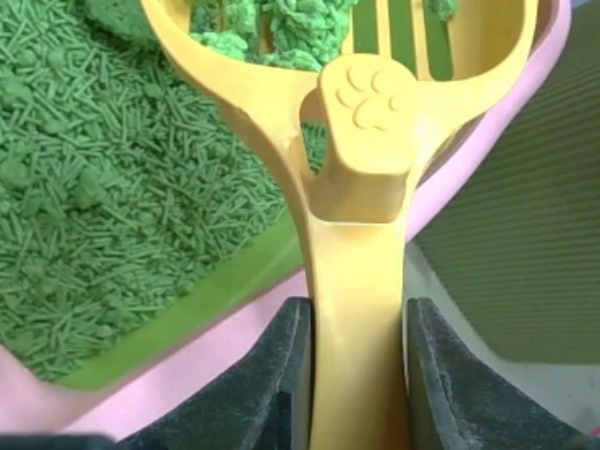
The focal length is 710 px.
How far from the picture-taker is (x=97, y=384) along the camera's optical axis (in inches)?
10.66

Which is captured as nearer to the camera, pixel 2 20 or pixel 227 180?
pixel 2 20

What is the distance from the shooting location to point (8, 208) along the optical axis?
0.27 m

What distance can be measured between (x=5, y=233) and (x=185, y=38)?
14.4 cm

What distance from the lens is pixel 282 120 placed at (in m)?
0.15

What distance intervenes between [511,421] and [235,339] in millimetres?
133

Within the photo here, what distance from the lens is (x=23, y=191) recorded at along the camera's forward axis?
0.888 feet

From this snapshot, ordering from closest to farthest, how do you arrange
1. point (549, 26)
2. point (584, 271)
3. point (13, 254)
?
point (13, 254), point (549, 26), point (584, 271)

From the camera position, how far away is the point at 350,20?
189 millimetres

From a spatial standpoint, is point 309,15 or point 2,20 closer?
point 309,15

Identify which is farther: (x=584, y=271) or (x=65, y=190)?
(x=584, y=271)

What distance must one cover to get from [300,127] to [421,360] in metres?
0.06

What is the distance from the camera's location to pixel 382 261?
14.0 cm

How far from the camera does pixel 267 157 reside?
6.07 inches

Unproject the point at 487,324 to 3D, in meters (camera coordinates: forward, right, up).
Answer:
(0.461, 0.126, -0.067)

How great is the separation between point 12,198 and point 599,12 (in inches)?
13.32

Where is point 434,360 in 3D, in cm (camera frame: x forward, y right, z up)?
(10.3, 2.0, -2.0)

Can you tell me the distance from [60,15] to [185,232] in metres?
0.10

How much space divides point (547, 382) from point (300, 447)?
461 millimetres

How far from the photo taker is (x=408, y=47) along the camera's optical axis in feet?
0.64

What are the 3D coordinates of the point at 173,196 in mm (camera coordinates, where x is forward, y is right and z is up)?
(307, -53, 12)

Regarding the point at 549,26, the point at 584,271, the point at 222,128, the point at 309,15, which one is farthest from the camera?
the point at 584,271

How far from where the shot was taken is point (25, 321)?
0.876 ft
